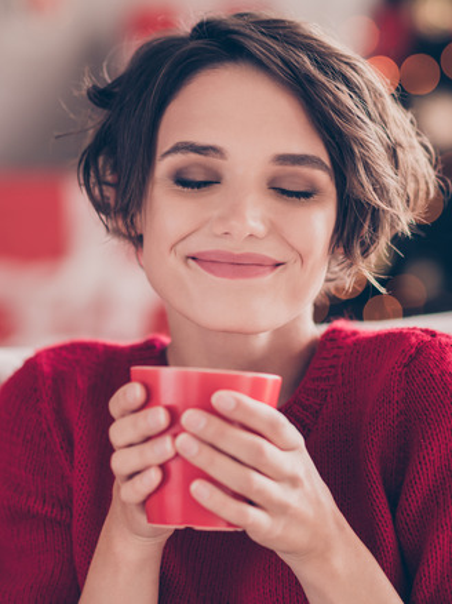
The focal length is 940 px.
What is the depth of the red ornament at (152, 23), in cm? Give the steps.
Opposite edges: (124, 28), (178, 14)
Actual size ≈ 20.6 cm
Size in the image = √((178 − 124)² + (28 − 14)²) = 56 px
Depth = focal length × actual size / size in the image = 940 × 20.6 / 56 = 345.8 cm
